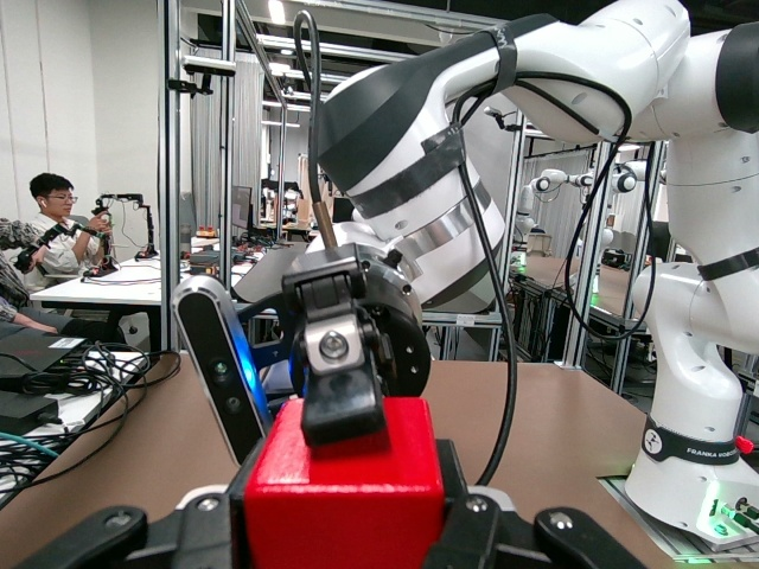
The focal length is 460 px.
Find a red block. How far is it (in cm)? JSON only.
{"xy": [357, 503], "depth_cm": 11.6}
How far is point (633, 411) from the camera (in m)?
1.109
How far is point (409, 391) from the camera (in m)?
0.257
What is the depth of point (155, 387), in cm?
104.9
